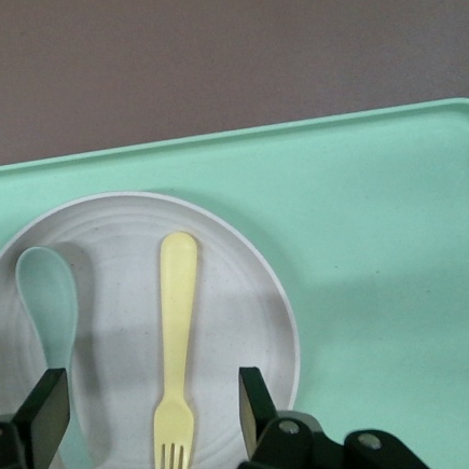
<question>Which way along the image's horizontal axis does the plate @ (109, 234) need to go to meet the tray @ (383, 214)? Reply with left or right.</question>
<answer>right</answer>
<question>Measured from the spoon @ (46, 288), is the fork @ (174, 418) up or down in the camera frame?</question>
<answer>down</answer>
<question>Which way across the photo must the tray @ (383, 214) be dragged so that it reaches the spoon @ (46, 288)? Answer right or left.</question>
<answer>left</answer>
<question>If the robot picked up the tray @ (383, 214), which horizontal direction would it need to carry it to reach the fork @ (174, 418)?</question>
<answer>left</answer>
